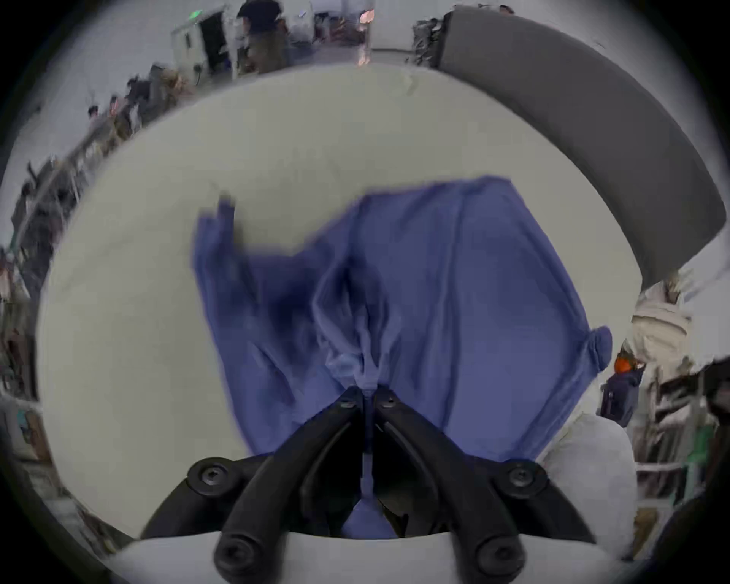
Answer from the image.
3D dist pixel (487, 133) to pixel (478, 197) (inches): 12.2
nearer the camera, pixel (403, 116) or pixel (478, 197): pixel (478, 197)
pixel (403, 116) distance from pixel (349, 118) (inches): 4.8
